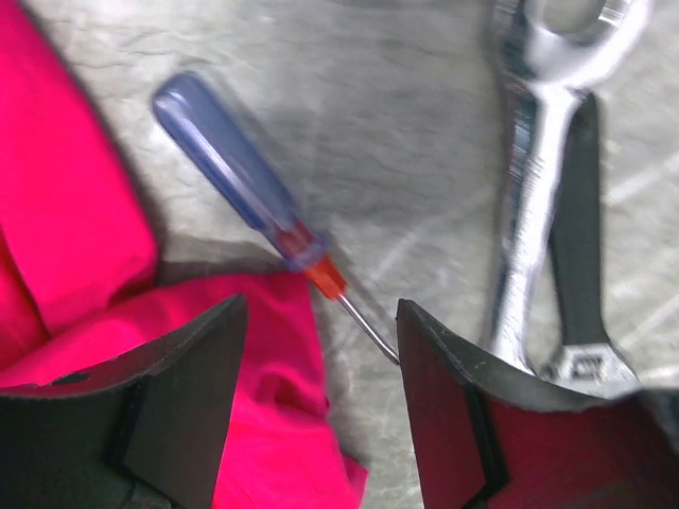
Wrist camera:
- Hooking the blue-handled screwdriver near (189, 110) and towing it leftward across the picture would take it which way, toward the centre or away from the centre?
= away from the centre
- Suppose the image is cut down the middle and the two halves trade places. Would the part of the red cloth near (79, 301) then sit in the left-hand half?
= no
